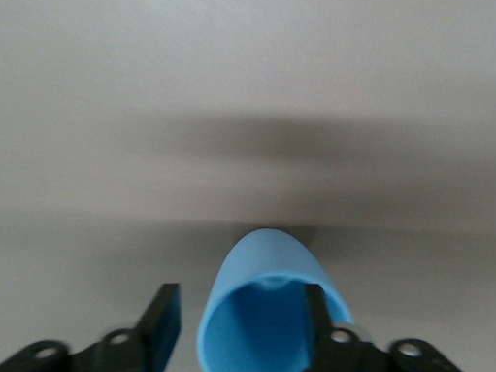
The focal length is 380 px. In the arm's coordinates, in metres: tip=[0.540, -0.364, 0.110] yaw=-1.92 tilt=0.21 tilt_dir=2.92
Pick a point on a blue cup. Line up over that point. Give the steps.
Blue cup: pixel (267, 318)
Where the gripper would land: (241, 280)
Gap right in the picture ≈ 0.013 m
Gap up in the picture ≈ -0.072 m
Picture right, in the arm's axes = (cos(yaw), sin(yaw)) = (cos(-1.92), sin(-1.92)) = (-0.342, -0.940)
Picture up, in the arm's axes = (-sin(yaw), cos(yaw)) = (0.940, -0.342)
Move = gap right · picture right + gap up · picture up = 0.013 · (-0.342, -0.940) + (-0.072) · (0.940, -0.342) = (-0.072, 0.012) m
New position = tip + move = (0.540, -0.364) + (-0.072, 0.012) = (0.468, -0.352) m
Length of the move = √((-0.072)² + 0.012²) = 0.073 m
Lined up before moving (within 0.02 m)? 0.073 ≥ 0.02, so no
